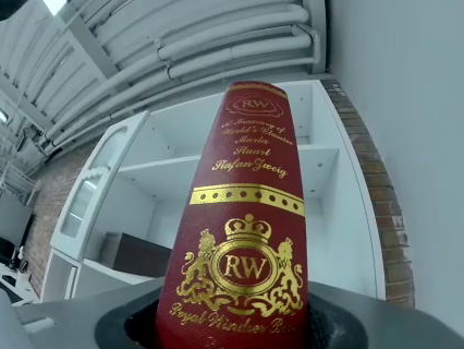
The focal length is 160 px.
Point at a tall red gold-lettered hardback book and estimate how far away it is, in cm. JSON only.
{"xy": [232, 304], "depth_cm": 6.1}
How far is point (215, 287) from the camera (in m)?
0.06
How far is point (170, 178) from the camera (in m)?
0.52
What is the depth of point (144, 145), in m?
0.65
